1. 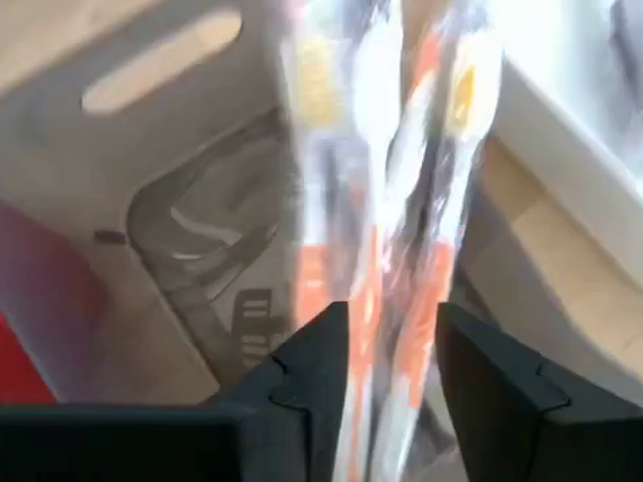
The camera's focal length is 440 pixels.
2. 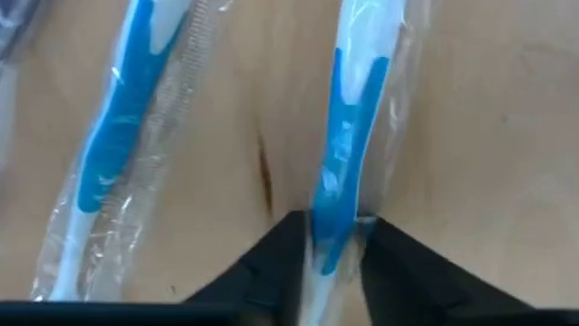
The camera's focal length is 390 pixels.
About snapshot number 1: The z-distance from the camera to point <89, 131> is 15 centimetres.
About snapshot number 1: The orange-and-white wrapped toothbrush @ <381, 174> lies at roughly 12 centimetres from the camera.
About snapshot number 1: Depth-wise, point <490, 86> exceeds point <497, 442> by 6 centimetres.
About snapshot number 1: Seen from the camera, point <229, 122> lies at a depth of 20 centimetres.
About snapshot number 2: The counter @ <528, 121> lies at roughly 8 centimetres from the camera.
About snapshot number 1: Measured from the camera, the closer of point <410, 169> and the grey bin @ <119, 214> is point <410, 169>.
